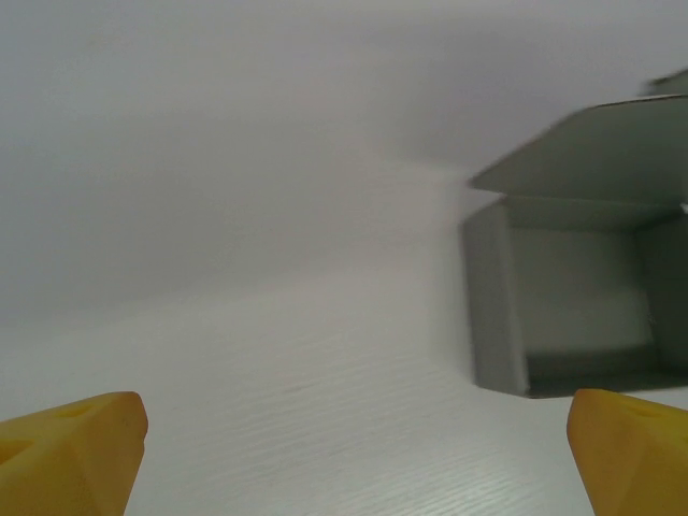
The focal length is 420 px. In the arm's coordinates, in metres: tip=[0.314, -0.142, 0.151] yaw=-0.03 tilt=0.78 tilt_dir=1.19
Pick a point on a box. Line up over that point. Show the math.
Box: pixel (581, 300)
Spot straight below the gripper: (266, 389)
Gap right in the picture ≈ 0.211 m
Gap up in the picture ≈ 0.056 m
Picture right, in the arm's axes = (cos(yaw), sin(yaw)) = (cos(-0.03), sin(-0.03)) = (1.000, -0.030)
Picture up, in the arm's axes = (-sin(yaw), cos(yaw)) = (0.030, 1.000)
Move = gap right × picture right + gap up × picture up = 0.211 × (1.000, -0.030) + 0.056 × (0.030, 1.000) = (0.213, 0.050) m
Goal = tip + move = (0.314, -0.142) + (0.213, 0.050) = (0.527, -0.092) m
Distance to move = √(0.213² + 0.050²) = 0.219 m
Already lined up (within 0.02 m)? 0.219 ≥ 0.02, so no
